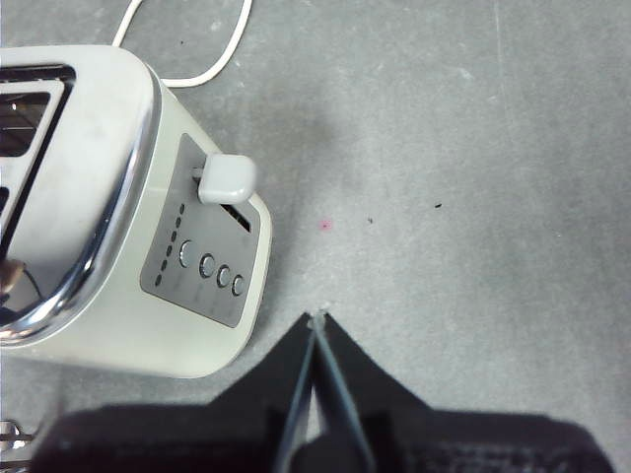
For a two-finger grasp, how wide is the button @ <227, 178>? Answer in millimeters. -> 30mm
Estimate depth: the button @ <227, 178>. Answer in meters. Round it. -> 0.23m
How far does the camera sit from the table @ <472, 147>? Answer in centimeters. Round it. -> 35cm
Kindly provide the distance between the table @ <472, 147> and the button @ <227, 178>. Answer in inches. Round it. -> 8in
